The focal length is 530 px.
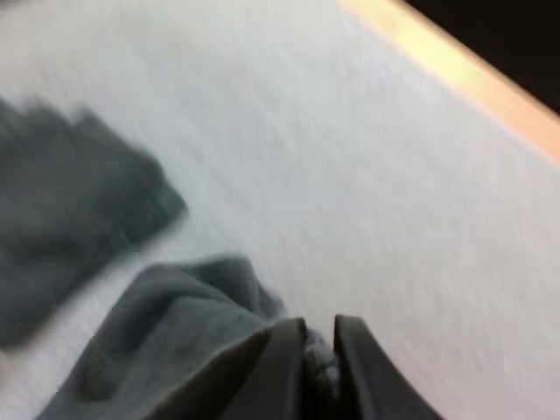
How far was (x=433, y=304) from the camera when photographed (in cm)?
40.5

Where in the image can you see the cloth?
[175,341]

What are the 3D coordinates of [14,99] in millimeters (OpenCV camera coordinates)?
(-209, -92, 413)

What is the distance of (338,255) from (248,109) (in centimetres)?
15.0

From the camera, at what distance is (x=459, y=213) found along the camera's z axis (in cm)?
45.1

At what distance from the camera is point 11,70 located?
1.396 ft

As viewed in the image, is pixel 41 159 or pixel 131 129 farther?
pixel 131 129

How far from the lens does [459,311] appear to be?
40.7 cm

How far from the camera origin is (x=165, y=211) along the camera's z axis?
39.1cm

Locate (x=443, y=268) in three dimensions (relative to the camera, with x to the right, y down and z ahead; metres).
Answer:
(0.124, 0.039, 0.422)

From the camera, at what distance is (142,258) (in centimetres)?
37.3

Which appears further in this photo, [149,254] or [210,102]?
[210,102]

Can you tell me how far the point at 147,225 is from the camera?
380 millimetres

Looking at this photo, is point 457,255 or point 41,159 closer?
point 41,159

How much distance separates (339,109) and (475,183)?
0.136 meters

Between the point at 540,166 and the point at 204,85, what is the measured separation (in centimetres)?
31.2

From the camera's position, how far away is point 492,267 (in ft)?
1.418

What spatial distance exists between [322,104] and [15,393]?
32.4cm
